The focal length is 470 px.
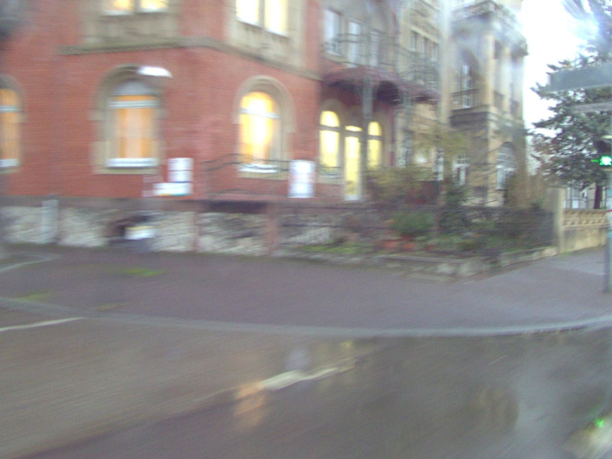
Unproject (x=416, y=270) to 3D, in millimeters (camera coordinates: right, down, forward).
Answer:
(2278, 807, 9815)

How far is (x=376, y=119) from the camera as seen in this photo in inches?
691

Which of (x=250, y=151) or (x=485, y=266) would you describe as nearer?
(x=485, y=266)

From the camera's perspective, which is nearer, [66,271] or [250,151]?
[66,271]

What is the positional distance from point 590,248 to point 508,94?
13275mm

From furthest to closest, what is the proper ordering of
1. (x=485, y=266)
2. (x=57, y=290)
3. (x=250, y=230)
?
(x=250, y=230) > (x=485, y=266) > (x=57, y=290)

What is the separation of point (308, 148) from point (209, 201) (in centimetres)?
420

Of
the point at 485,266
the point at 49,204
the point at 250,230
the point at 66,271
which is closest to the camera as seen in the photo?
the point at 66,271

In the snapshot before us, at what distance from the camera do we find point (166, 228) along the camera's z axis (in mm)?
11869

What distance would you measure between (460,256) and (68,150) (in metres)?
10.7

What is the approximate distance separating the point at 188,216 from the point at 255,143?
3061mm

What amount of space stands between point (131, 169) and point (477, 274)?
876cm

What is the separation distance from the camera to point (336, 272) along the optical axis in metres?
9.29

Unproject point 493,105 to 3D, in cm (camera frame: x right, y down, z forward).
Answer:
(813, -520, 2028)

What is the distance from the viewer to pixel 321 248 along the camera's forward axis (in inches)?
432

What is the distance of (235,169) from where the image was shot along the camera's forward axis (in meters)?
12.4

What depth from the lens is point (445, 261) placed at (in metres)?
9.71

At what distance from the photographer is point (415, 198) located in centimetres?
1554

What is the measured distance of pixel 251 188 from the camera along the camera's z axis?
12809 millimetres

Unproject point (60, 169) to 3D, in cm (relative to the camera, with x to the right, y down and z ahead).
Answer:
(-675, -157, 1253)

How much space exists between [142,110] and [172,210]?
9.76 ft

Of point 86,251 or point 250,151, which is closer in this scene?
point 86,251

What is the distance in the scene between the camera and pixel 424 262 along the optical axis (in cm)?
987
